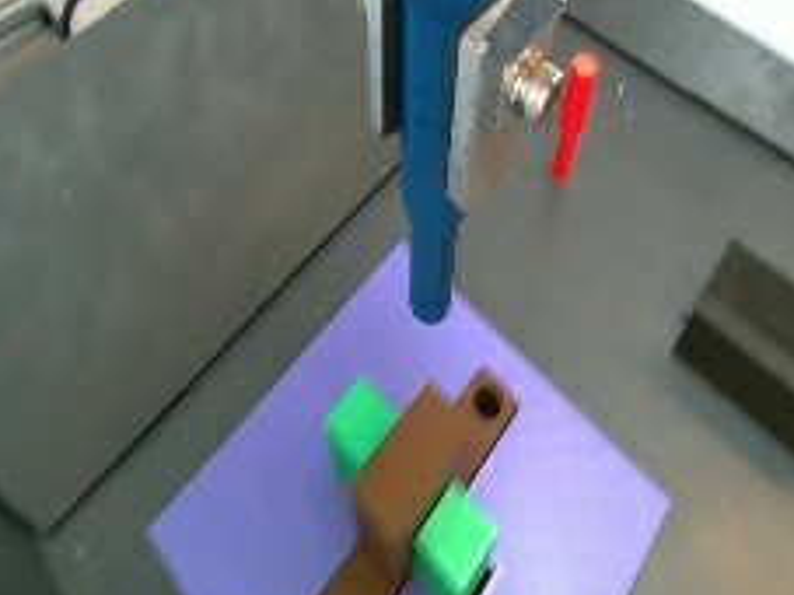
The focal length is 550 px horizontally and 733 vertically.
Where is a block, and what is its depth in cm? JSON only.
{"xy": [452, 554], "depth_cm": 27.3}
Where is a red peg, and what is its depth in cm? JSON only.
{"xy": [585, 64], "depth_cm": 46.3}
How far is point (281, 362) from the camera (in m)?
0.447
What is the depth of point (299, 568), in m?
0.321
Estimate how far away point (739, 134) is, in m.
0.565
